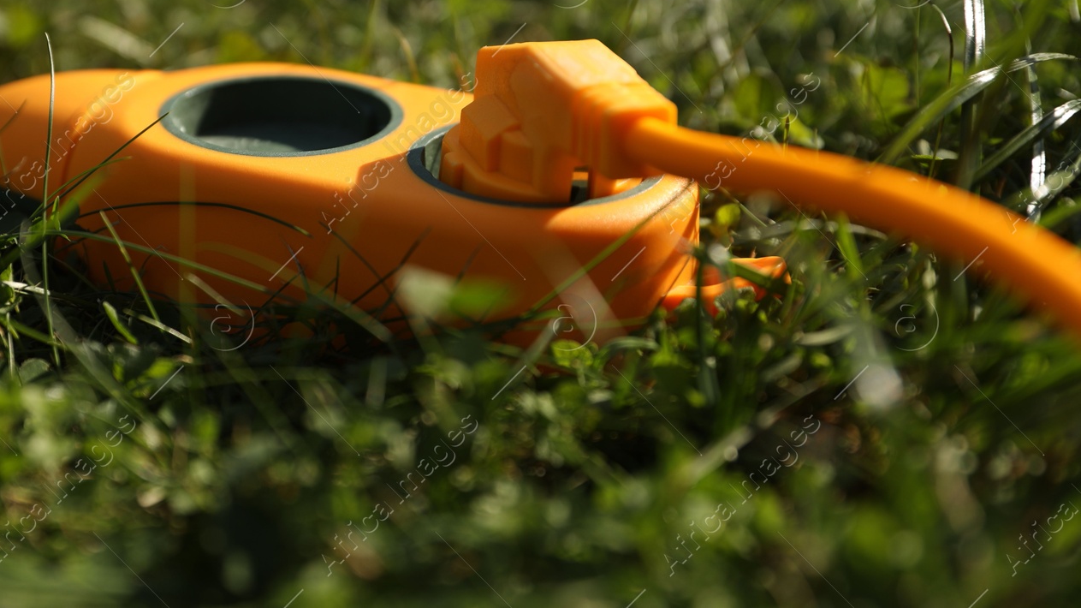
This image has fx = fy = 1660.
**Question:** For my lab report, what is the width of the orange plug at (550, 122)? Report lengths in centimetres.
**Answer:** approximately 3.8 cm

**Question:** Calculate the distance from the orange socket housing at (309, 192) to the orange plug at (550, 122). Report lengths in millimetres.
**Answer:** approximately 61 mm

